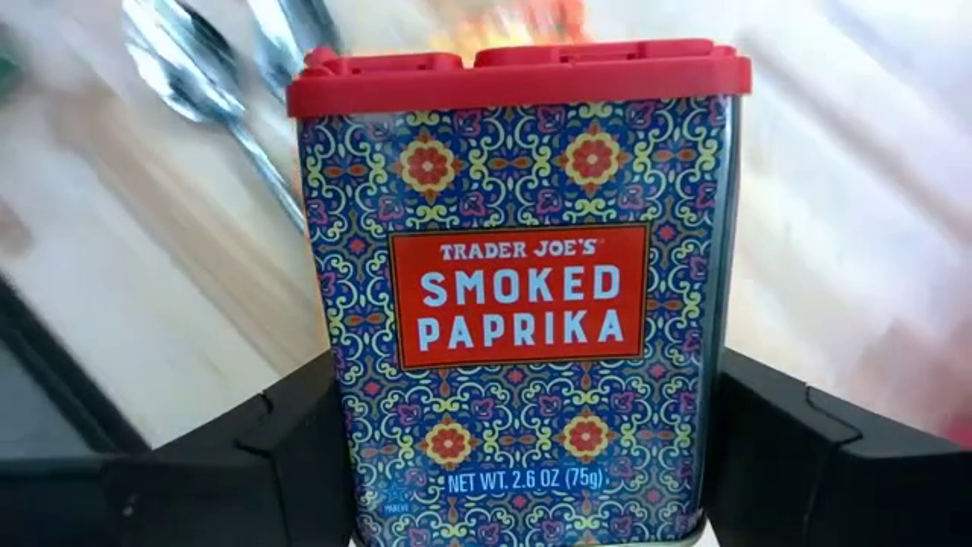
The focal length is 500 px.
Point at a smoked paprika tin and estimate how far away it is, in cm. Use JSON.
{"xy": [521, 183], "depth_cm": 6.5}
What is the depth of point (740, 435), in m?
0.075
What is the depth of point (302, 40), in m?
0.224
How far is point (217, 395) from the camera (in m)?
0.223
